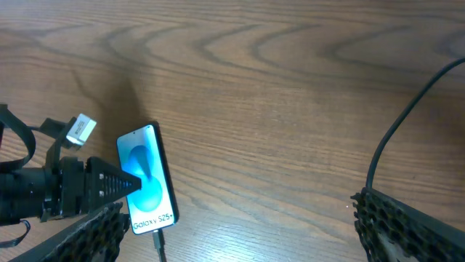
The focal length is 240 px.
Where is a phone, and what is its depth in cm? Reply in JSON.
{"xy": [152, 206], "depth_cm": 34.7}
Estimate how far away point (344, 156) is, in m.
0.299
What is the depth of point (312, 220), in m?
0.296
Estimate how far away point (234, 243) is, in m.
0.316
